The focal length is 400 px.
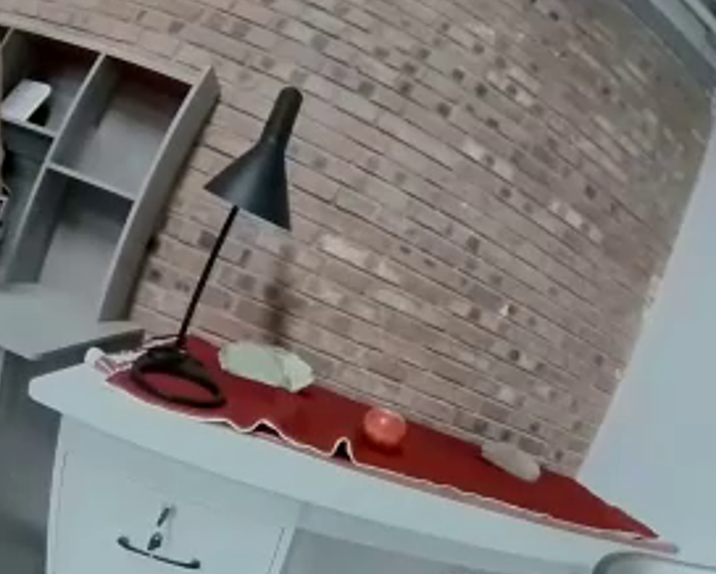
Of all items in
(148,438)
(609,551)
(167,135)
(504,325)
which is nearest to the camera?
(148,438)

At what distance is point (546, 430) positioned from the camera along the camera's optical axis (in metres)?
1.101

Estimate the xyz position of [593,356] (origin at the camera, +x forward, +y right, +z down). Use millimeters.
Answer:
(1125, 754, 202)

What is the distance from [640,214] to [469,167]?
641 mm

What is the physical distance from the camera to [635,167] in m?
1.160

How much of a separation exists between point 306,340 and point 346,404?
0.214 metres

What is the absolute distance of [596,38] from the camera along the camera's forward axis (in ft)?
3.794

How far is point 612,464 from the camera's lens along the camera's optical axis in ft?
3.266

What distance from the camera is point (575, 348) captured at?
3.667 feet

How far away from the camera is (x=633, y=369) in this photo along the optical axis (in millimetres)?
1103

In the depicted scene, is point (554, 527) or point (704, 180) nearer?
point (554, 527)

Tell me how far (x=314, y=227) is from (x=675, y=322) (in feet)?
3.737

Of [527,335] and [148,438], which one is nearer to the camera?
[148,438]

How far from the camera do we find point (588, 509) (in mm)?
691

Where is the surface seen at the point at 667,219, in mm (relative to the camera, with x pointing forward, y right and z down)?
(1172, 1067, -298)

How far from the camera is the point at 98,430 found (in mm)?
452

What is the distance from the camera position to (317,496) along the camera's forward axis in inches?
16.73

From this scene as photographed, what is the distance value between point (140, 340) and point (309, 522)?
26.79 inches

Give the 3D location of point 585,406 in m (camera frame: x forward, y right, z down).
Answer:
(1.119, 0.741, 0.375)

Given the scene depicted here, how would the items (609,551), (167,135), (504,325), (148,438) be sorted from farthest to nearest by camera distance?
1. (504,325)
2. (167,135)
3. (609,551)
4. (148,438)

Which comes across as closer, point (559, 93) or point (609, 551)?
point (609, 551)

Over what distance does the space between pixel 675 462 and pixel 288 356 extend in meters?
1.058

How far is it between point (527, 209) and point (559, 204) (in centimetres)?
11.5
